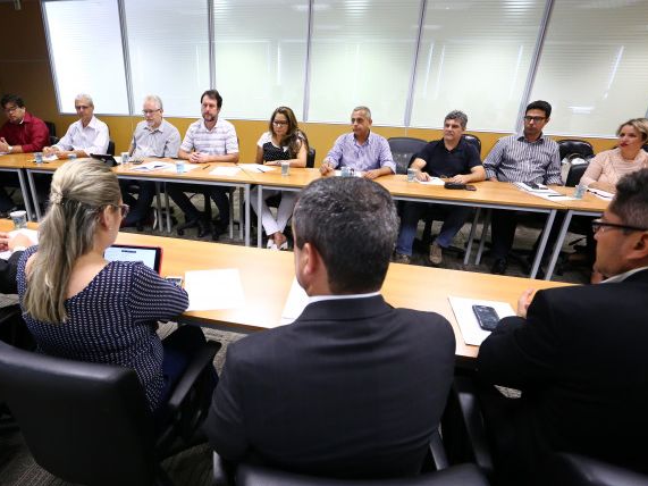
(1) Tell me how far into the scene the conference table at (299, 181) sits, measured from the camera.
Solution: Approximately 140.8 inches
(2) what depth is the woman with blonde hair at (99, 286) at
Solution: Approximately 51.8 inches
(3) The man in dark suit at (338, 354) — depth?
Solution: Approximately 38.2 inches
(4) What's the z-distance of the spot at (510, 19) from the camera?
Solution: Approximately 194.9 inches
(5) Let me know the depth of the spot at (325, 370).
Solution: Approximately 38.0 inches
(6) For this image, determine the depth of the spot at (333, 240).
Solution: Approximately 41.0 inches
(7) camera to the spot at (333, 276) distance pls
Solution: Approximately 41.2 inches
